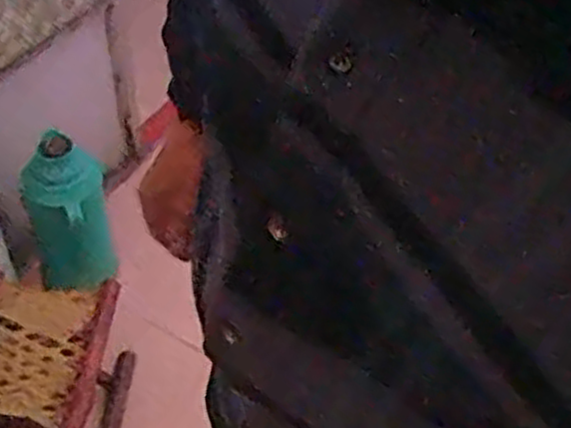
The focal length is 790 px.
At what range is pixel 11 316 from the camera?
4.181 feet

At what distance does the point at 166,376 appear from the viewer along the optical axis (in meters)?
1.452

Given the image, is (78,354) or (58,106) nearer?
(78,354)

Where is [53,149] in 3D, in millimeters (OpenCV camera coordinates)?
(-420, -117, 1395)

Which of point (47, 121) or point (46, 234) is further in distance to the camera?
point (47, 121)

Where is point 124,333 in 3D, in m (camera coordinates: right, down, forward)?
(-0.302, 0.224, 1.458)

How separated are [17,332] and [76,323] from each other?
9.5 cm

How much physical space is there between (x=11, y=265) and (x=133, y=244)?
0.901 feet

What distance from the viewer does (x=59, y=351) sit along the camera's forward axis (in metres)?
1.259

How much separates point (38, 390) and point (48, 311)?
0.436 feet

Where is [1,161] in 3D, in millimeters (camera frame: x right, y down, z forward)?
(-520, -97, 1406)

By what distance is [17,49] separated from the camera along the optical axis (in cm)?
139.5

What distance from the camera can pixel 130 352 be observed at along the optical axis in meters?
1.421

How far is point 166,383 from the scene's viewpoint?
4.748 ft

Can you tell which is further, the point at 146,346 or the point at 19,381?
the point at 146,346

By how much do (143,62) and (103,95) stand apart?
13.1 cm

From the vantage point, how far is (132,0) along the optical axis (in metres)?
1.643

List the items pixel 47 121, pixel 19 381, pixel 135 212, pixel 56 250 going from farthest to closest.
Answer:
pixel 135 212 > pixel 47 121 > pixel 56 250 > pixel 19 381

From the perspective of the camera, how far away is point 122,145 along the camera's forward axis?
5.741ft

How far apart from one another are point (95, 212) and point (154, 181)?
30.52 inches

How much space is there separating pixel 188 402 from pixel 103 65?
712 millimetres

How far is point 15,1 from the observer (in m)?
1.355

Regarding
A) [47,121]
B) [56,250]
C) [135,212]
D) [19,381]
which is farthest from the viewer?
[135,212]
